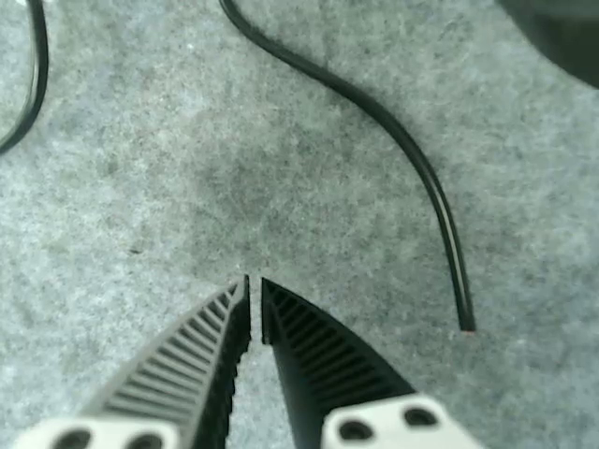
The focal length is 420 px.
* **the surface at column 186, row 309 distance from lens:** 139mm
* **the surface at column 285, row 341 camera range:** 101mm
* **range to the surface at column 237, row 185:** 132mm
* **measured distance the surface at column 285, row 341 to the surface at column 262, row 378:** 48mm
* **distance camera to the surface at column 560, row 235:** 130mm
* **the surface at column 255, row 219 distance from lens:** 133mm
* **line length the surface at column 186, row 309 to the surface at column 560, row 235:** 120mm
